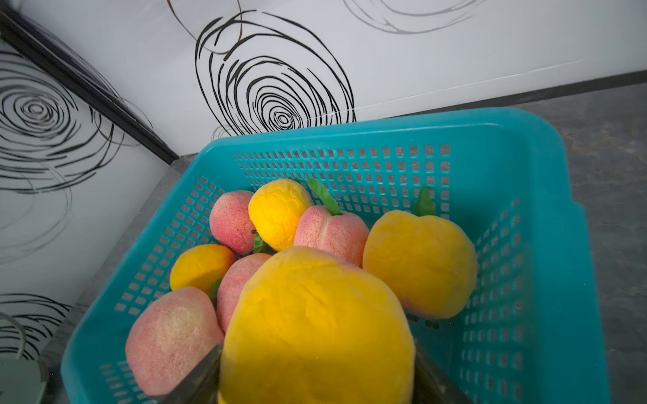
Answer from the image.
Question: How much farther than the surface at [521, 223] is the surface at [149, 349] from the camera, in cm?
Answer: 5.5 centimeters.

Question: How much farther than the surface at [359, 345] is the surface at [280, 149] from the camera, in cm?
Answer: 17.2 centimeters.

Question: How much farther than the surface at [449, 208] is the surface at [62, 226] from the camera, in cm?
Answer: 31.7 centimeters.

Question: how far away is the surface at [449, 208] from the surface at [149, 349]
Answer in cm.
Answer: 25.6 centimeters.

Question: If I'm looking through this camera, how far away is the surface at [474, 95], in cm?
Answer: 30.1 centimeters.

